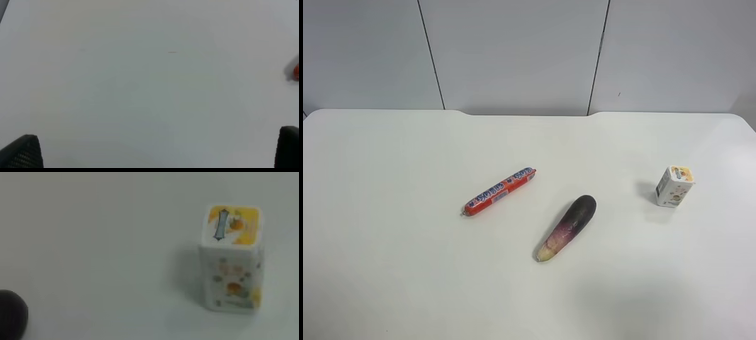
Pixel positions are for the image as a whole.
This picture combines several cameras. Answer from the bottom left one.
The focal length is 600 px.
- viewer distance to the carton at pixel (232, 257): 15.1 inches
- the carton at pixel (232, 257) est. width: 1.6 inches
